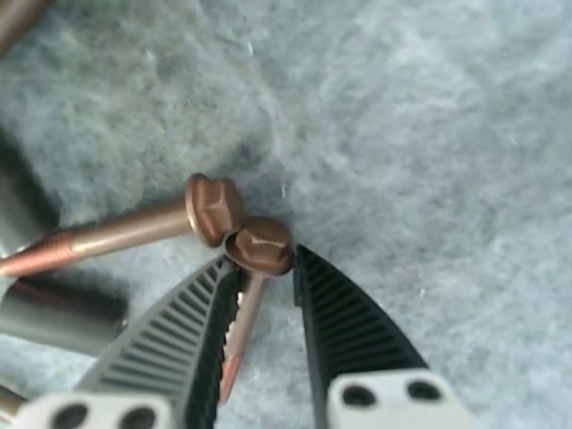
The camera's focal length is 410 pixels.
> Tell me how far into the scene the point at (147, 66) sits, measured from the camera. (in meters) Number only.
0.120
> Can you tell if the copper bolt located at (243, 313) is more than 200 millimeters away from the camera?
no
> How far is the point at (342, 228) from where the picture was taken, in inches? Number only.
5.4
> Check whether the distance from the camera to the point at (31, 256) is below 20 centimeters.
yes
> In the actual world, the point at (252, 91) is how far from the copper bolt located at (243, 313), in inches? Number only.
2.7
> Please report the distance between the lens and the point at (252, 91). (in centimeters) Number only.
12.2
